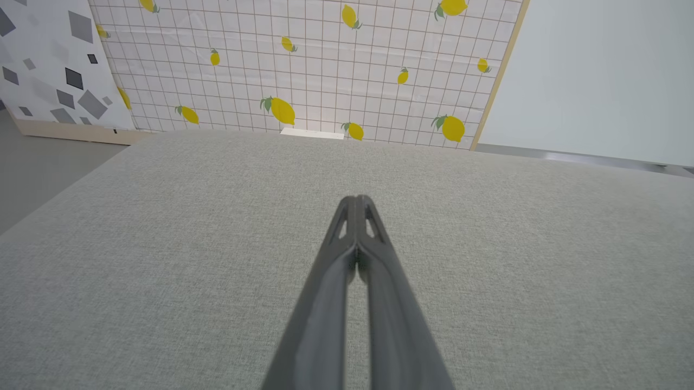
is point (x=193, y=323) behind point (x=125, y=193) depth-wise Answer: no
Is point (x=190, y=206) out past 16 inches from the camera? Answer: no
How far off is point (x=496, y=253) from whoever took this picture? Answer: 9.3 inches
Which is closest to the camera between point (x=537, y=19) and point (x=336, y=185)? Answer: point (x=336, y=185)
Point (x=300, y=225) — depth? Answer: 9.8 inches
